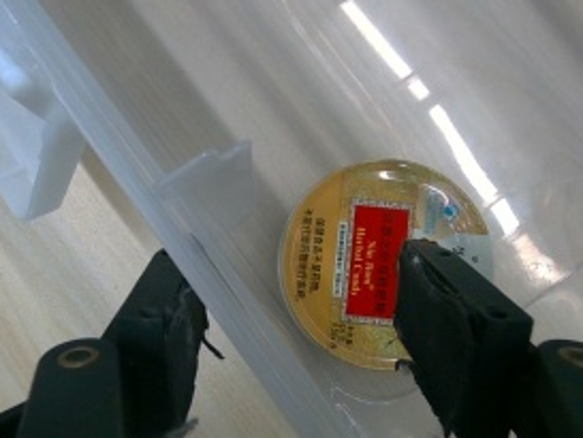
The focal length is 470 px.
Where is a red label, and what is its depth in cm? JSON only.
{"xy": [381, 221], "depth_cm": 15.3}
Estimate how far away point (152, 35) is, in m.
0.182
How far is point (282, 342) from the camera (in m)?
0.176
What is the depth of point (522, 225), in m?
0.179
